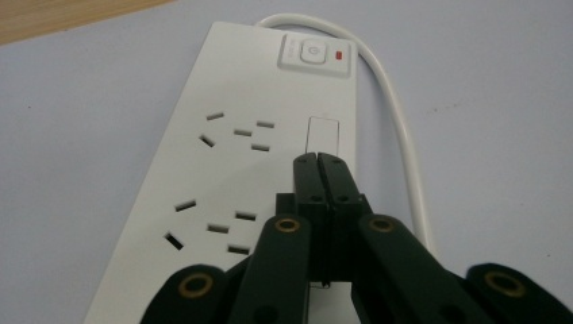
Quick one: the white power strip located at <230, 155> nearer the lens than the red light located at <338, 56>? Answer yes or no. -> Yes
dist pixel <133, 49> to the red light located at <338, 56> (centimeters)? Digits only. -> 13.2
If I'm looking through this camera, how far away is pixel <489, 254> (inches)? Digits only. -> 5.3
